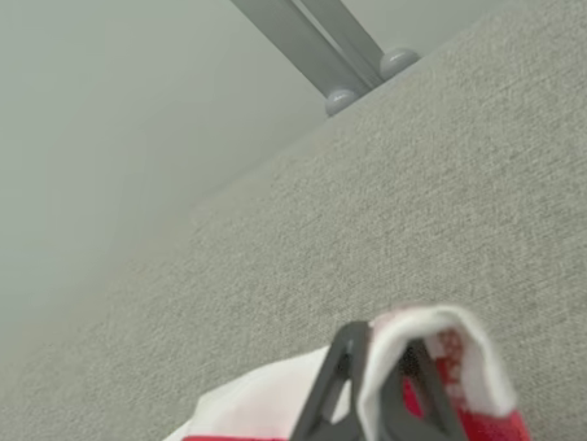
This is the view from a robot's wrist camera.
In this image, the depth of the spot at 130,333 is roughly 32.3 cm.
When the spot at 205,366 and the spot at 191,175 are compared by camera distance, the farther is the spot at 191,175.
Seen from the camera, of the spot at 263,77 and the spot at 87,160 the further one is the spot at 87,160.
The estimated distance from the spot at 87,160 to the spot at 263,77 is 24.2 cm.
The direct distance between the spot at 95,51 and the spot at 205,366 works out to 49.2 cm.
The z-distance from the camera to the spot at 39,49 is 66.5 cm.
The estimated distance from the spot at 39,49 to the spot at 191,175 is 19.7 cm.
The distance from the camera to the spot at 95,51 comes out to 65.9 cm.
